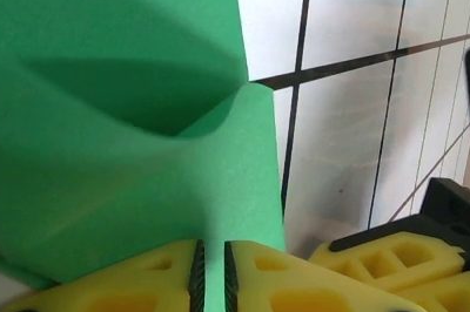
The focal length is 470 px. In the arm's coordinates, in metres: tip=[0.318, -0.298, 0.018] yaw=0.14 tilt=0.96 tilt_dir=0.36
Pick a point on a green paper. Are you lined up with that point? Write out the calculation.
Green paper: pixel (48, 113)
Spot straight below the gripper: (208, 258)
Offset right in the picture ≈ -0.031 m
Offset up in the picture ≈ 0.040 m
Picture right, in the arm's axes = (cos(yaw), sin(yaw)) = (cos(0.14), sin(0.14)) = (0.990, 0.140)
Picture up, in the arm's axes = (-sin(yaw), cos(yaw)) = (-0.140, 0.990)
Move = offset right · picture right + offset up · picture up = -0.031 · (0.990, 0.140) + 0.040 · (-0.140, 0.990) = (-0.036, 0.035) m
New position = tip + move = (0.318, -0.298) + (-0.036, 0.035) = (0.282, -0.263) m
Length of the move = √((-0.036)² + 0.035²) = 0.050 m
Lined up (within 0.02 m)? 0.050 ≥ 0.02, so no
